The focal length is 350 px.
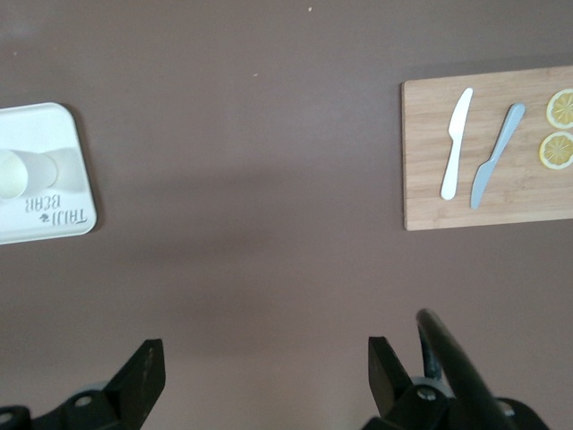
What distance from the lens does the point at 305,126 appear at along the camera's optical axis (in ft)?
1.826

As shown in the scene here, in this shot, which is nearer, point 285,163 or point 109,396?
point 109,396

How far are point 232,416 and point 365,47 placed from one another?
2.301ft

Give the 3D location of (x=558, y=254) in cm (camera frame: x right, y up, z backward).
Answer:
(46.2, -6.6, -58.7)

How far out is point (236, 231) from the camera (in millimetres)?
594

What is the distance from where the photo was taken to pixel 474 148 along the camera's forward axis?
1.783ft

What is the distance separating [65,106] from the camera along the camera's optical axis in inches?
22.03

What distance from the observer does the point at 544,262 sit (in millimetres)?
591

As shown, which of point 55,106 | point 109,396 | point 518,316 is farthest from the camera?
point 518,316

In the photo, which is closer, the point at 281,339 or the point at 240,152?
the point at 240,152

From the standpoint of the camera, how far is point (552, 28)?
517 mm

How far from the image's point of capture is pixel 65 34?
537 mm

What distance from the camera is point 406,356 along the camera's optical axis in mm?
634

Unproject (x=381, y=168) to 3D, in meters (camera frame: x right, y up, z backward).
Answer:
(0.153, 0.078, -0.567)

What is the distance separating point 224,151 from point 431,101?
335mm

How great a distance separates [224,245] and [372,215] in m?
0.257

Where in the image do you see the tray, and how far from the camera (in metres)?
(54, 134), 0.567 metres
